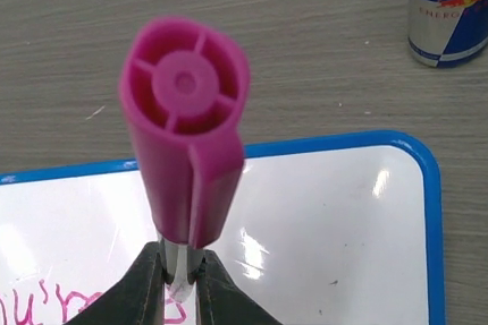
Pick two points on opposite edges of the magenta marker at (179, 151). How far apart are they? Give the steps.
Physical span ≈ 1.5 cm
Endpoints: (134, 149), (243, 156)
Span in the image = sqrt((243 - 134)^2 + (156 - 149)^2) = 109 px
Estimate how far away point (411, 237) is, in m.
0.173
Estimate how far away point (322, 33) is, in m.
0.364
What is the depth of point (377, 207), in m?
0.175
